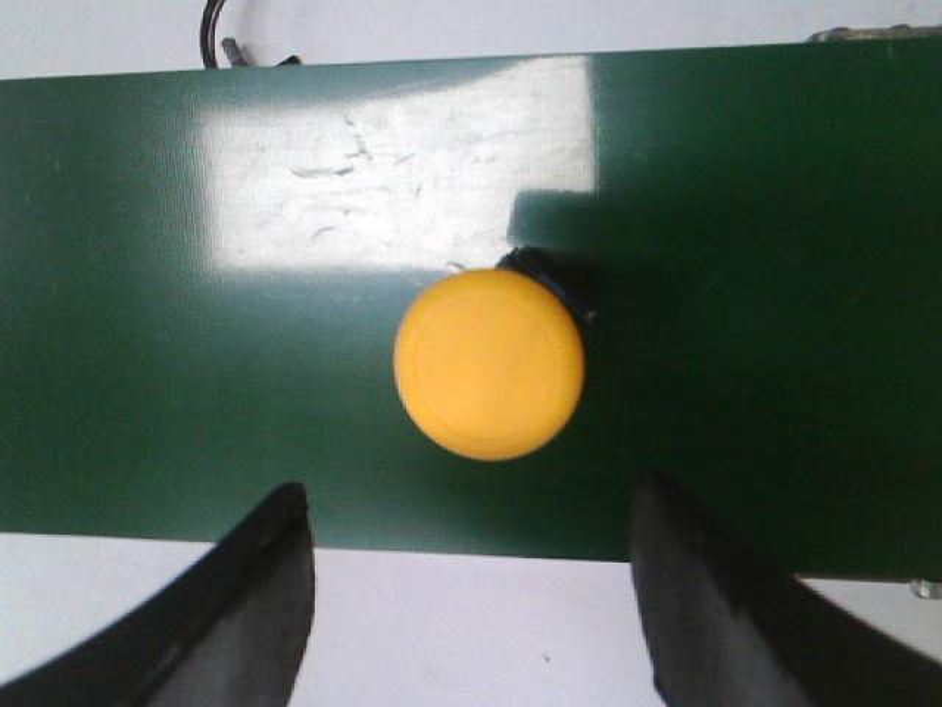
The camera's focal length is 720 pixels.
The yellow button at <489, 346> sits 14 centimeters from the camera.
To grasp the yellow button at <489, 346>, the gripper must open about 4 centimeters.
